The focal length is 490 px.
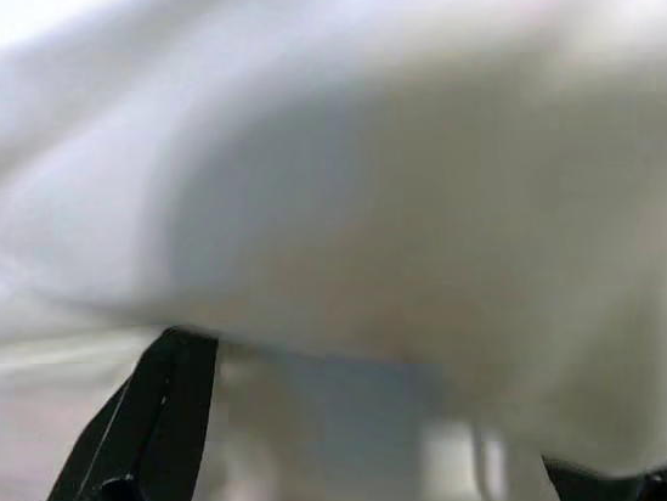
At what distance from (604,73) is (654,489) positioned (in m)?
0.067

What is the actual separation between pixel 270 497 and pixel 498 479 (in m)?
0.050

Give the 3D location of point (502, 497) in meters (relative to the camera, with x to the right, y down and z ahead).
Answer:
(0.035, 0.052, 0.104)

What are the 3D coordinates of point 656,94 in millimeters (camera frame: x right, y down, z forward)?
(57, -27, 89)

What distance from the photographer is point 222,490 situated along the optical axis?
0.110 metres

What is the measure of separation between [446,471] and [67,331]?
82mm

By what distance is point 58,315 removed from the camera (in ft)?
0.299

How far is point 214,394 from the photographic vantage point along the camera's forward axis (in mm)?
100

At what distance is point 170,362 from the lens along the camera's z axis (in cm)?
8.3

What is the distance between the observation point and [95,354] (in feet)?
0.323

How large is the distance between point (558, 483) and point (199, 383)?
6.3 centimetres

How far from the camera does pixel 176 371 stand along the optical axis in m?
0.082

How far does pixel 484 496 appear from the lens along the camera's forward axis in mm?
105

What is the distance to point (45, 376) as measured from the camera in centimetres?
10.3

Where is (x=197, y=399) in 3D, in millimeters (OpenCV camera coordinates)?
(-24, 26, 86)

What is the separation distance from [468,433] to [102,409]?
0.069 meters

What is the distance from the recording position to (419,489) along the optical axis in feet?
0.346
